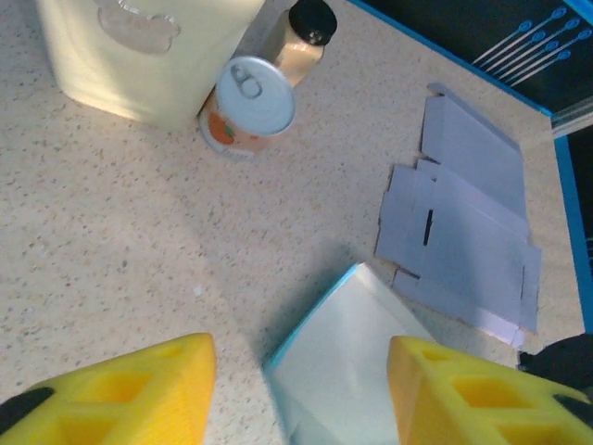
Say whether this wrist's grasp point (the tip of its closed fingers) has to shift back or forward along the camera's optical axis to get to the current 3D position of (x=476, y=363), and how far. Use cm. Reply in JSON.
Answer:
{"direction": "back", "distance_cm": 2.0}

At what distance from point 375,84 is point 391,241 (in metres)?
0.22

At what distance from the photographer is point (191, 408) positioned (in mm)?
76

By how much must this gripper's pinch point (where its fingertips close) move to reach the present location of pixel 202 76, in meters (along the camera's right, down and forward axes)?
(-0.070, -0.140, 0.168)

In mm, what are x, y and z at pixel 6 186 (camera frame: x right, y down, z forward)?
(-215, -26, 264)

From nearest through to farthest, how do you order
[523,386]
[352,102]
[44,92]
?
1. [523,386]
2. [44,92]
3. [352,102]

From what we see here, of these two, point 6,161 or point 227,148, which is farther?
point 227,148

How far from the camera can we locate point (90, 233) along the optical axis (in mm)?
283

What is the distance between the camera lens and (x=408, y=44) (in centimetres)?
54.5

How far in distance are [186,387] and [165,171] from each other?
0.28 meters

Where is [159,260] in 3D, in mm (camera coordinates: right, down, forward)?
(-115, 33, 303)

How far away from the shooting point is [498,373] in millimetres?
69

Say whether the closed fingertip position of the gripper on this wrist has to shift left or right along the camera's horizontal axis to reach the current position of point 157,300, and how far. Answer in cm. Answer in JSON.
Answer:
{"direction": "left", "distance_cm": 11.6}

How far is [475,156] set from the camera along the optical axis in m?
0.55

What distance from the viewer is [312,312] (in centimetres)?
34.9

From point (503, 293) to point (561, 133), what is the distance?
45.8 centimetres

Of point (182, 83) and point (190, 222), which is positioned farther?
point (190, 222)

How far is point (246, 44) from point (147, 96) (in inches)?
6.56

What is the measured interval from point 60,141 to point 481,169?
0.54 metres

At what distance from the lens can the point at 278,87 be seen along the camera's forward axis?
327 mm

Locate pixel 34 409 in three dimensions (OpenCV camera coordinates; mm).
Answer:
(-43, 30, 58)

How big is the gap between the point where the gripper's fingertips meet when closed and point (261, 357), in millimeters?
251

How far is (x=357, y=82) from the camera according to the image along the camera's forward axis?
0.47 m

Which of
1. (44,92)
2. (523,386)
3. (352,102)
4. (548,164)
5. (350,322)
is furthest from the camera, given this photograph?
(548,164)

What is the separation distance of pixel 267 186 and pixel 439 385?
12.45 inches

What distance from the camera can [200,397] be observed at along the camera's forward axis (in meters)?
0.08

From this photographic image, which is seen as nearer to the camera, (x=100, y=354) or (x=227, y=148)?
(x=100, y=354)
